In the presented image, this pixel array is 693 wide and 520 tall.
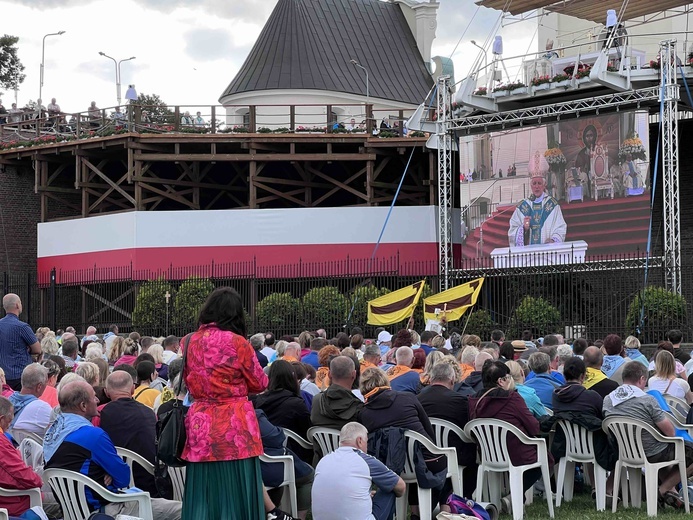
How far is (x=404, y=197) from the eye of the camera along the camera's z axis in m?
34.4

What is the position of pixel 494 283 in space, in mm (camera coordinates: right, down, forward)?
(3863, 613, 28172)

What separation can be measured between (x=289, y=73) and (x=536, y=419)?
104ft

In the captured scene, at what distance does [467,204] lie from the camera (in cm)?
2958

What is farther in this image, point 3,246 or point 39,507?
point 3,246

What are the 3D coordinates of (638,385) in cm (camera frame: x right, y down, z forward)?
(254, 109, 938)

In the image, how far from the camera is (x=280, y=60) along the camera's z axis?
40.6 metres

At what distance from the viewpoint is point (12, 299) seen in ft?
38.4

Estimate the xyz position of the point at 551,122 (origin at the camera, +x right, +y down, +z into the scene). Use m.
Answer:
(5.26, -3.53, 27.70)

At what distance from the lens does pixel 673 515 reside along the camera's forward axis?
9094 millimetres

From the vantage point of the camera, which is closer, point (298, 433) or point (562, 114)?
point (298, 433)

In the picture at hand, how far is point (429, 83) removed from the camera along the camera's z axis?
44031 millimetres

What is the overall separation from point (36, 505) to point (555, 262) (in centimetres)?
2097

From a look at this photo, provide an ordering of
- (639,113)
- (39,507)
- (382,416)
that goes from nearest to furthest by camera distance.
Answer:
(39,507)
(382,416)
(639,113)

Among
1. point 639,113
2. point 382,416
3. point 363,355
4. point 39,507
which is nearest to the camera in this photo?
point 39,507

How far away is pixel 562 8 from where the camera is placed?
3045cm

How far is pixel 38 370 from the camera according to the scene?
9.04m

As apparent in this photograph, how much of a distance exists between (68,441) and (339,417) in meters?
2.41

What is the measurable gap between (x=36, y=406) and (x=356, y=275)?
2017 centimetres

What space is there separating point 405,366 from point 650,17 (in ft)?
82.4

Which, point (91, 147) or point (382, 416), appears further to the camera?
point (91, 147)

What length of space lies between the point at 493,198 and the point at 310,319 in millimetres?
5888

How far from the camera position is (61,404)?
23.9 ft
